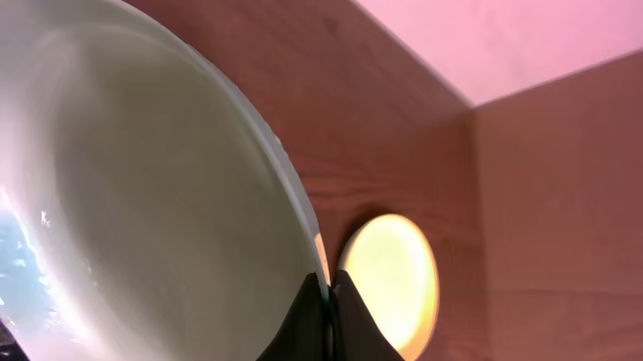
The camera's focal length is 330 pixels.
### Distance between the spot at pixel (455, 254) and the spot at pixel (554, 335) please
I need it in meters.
0.19 meters.

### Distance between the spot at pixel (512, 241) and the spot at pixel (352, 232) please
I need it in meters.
0.37 meters.

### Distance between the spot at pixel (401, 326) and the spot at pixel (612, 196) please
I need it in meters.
0.41 meters.

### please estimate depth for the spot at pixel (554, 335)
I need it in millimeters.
527 millimeters.

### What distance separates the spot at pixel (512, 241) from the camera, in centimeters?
61 centimeters.

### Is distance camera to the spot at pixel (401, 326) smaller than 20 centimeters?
No.

